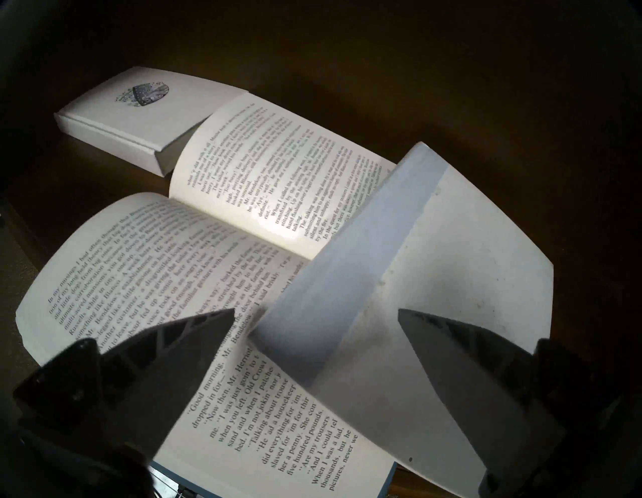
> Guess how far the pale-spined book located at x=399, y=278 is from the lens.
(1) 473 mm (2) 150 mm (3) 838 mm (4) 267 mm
(2) 150 mm
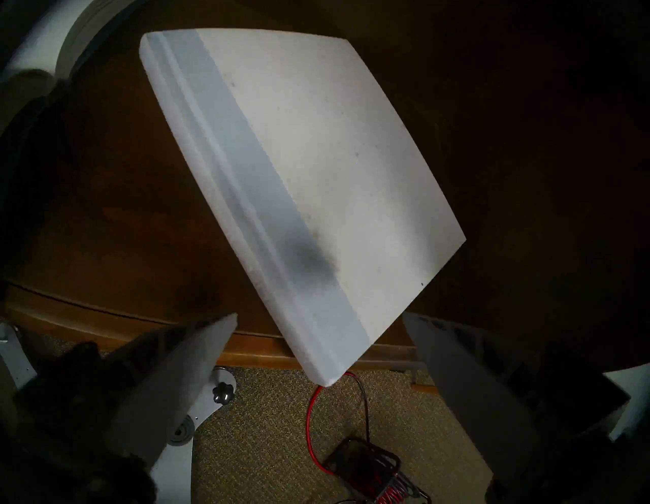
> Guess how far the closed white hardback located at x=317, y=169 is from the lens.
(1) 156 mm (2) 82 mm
(1) 156 mm
